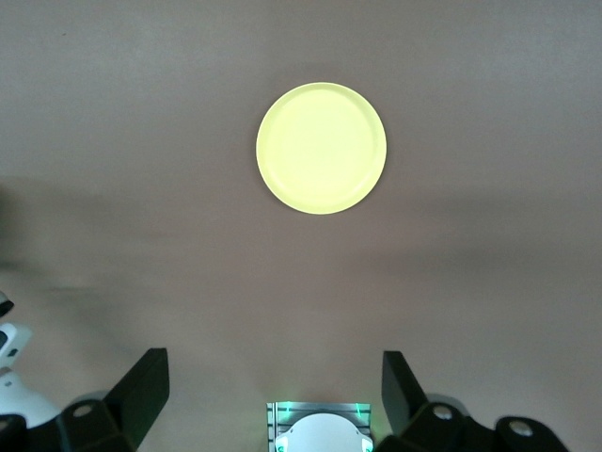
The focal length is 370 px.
Q1. how much further forward from the jaw tips to the yellow plate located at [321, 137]
Measure in inches.
A1. Approximately 14.8 inches.

Q2. The gripper must shift which way to line up with the yellow plate, left or right?
A2. Should be right.

Q3. What's the vertical misalignment between the gripper heading and the yellow plate, seen in the wrist cam (inches)?
A3. It's 5.8 inches up.

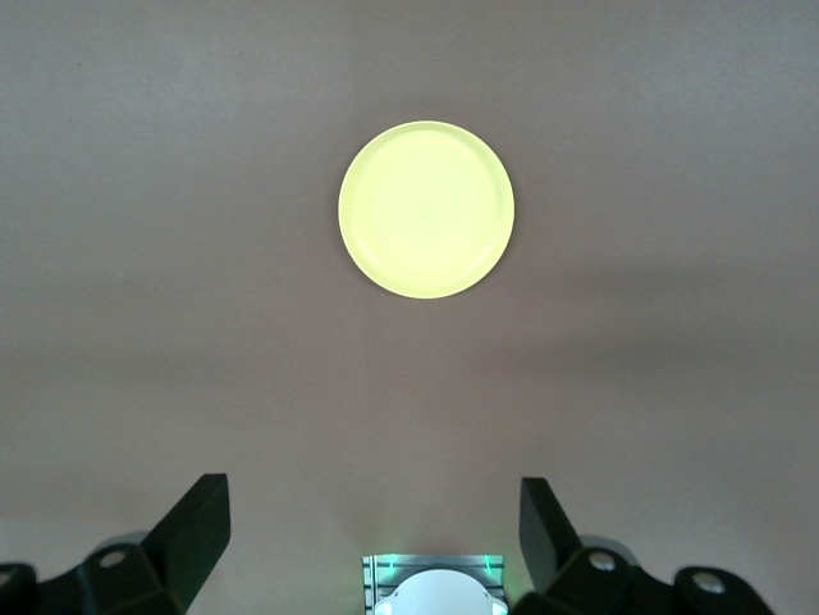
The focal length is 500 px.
Q4. how much further forward from the jaw tips to the yellow plate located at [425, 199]
Measure in inches.
A4. Approximately 15.0 inches.

Q5. The gripper must shift which way to line up with the yellow plate, left or right?
A5. Should be right.

Q6. What's the vertical misalignment between the gripper heading and the yellow plate, seen in the wrist cam (inches)?
A6. It's 5.3 inches up.

